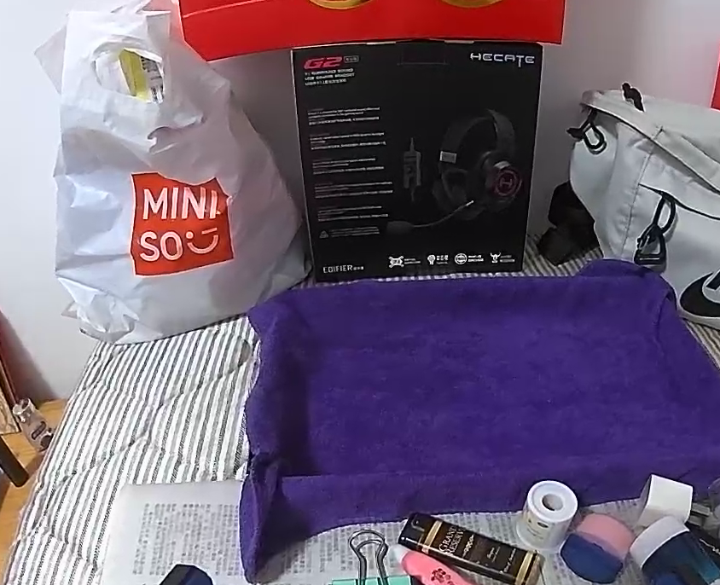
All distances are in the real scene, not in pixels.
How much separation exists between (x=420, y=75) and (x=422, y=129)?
0.163ft

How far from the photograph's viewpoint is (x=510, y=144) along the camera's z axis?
44.8cm

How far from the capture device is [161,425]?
14.85 inches

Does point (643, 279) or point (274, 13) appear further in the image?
point (643, 279)

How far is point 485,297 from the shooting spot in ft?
1.428

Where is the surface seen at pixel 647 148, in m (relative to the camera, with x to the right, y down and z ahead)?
(0.235, -0.136, 0.389)

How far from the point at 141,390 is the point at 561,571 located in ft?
1.165

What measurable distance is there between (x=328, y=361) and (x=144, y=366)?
0.572 feet

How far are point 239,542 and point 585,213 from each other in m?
0.469

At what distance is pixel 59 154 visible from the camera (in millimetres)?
378

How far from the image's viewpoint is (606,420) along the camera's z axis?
1.076 ft

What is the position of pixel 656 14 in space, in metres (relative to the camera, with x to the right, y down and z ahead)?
(0.294, -0.327, 0.447)

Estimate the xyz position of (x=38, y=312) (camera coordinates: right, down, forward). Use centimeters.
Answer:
(-45.0, 0.0, 63.7)

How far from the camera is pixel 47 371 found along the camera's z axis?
0.687 m

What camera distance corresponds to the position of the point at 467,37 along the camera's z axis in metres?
0.389

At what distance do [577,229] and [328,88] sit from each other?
30.2cm

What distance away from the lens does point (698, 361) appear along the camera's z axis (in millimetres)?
337

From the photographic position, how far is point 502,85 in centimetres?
41.8

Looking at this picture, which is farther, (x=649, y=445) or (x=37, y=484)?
(x=37, y=484)

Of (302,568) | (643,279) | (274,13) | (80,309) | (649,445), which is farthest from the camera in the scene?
(80,309)

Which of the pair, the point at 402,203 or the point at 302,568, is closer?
the point at 302,568

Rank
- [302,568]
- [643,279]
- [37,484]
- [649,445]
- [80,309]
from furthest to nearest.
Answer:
[80,309] > [643,279] > [37,484] > [649,445] > [302,568]

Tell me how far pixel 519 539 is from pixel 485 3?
39.1 cm
